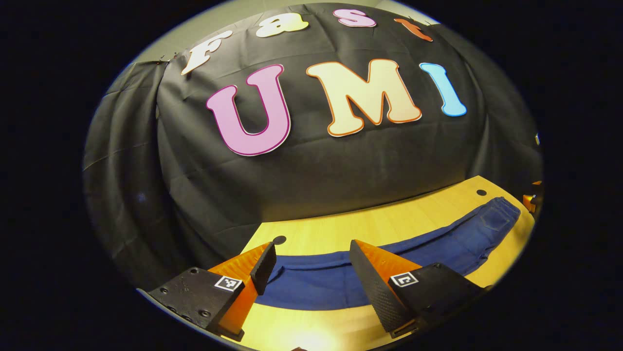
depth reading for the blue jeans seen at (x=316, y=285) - 35.1cm
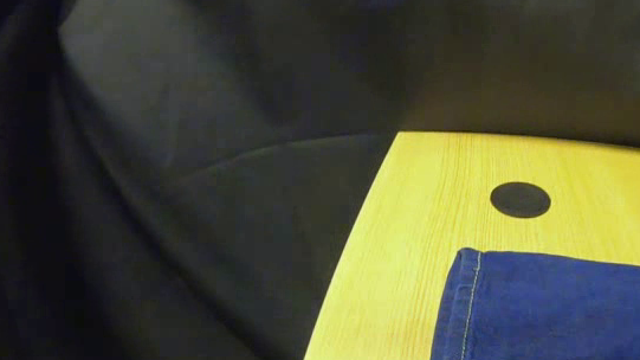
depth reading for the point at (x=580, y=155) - 34.1cm
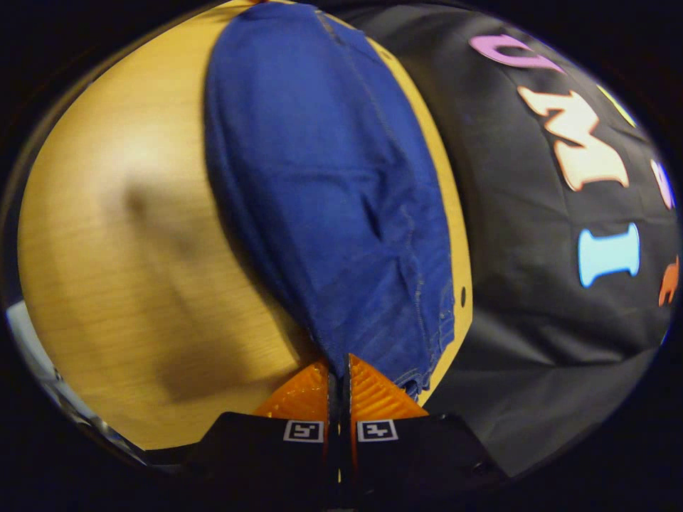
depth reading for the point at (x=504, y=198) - 49.0cm
